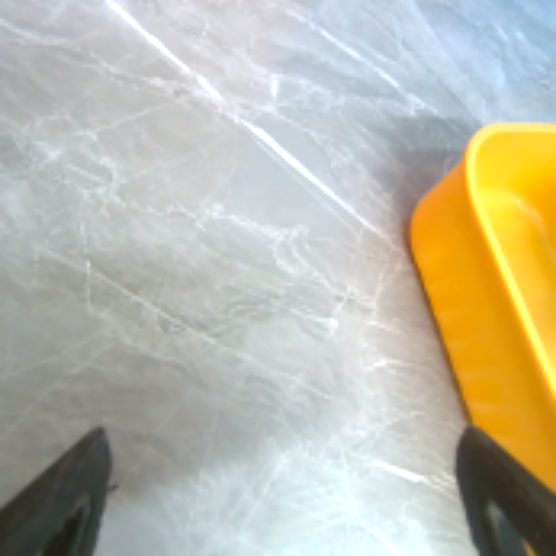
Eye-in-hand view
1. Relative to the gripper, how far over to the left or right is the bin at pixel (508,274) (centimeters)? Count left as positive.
-10.3
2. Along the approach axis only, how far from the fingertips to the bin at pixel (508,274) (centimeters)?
8.1
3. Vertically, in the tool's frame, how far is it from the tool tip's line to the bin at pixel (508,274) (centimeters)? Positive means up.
0.2
